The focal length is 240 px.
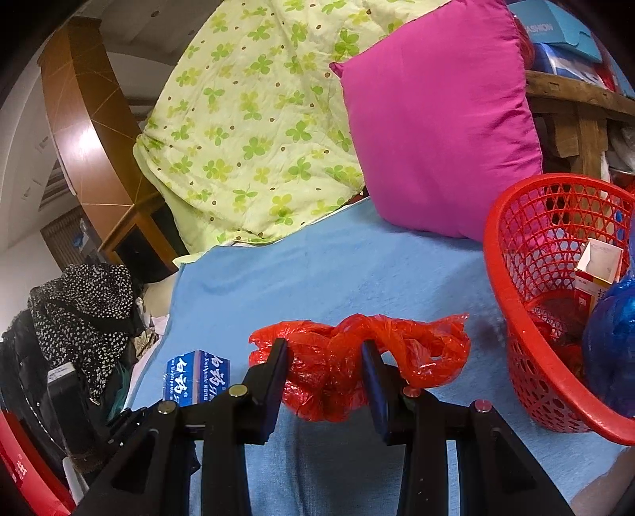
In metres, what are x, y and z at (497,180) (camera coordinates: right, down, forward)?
(0.200, -0.114, 0.207)

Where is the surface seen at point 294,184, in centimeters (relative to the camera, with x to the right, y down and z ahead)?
(-10.4, -36.5, 87.6)

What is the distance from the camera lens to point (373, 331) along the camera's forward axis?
0.404 feet

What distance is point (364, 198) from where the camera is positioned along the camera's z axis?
77.6cm

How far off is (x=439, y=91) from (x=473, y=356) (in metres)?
0.302

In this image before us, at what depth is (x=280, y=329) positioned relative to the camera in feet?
0.461

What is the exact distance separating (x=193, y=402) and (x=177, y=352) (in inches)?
15.76

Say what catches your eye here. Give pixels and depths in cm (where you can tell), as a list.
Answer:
- wooden bench (579, 99)
- crumpled red plastic bag (356, 353): 11.8 cm
- blue bag (610, 349)
- black dotted garment (79, 310)
- basket (515, 254): 16.6 cm

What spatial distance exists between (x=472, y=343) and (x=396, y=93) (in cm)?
33.2

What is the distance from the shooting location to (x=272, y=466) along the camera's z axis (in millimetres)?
203

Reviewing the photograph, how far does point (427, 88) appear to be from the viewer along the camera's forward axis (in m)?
0.209

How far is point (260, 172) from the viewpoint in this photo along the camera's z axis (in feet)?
2.990

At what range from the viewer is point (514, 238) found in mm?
159

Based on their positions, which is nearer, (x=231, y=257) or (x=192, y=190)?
(x=231, y=257)

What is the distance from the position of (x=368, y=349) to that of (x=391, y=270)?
0.921 feet

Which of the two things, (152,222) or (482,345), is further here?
(152,222)

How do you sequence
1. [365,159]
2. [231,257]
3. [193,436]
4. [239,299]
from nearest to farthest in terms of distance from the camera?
[193,436], [365,159], [239,299], [231,257]

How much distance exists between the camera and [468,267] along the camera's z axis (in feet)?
0.980
